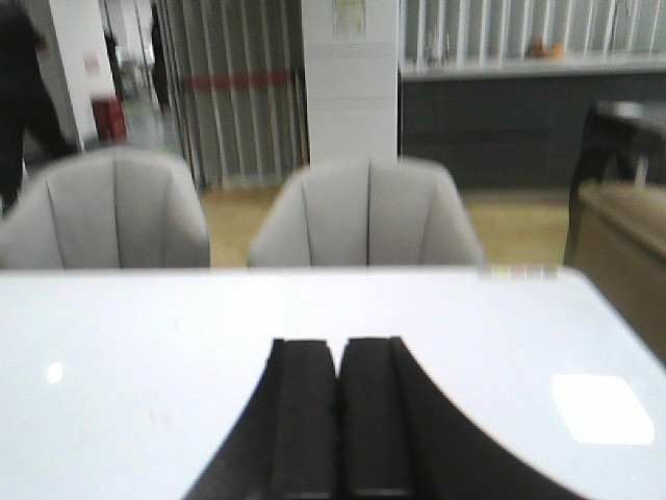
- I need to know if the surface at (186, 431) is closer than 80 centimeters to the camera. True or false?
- true
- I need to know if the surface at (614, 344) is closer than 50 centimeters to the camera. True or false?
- false
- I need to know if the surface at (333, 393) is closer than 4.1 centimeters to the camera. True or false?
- false
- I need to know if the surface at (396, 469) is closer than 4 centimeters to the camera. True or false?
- false
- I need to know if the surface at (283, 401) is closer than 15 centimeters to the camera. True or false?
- true
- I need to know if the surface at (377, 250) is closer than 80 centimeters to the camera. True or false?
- false
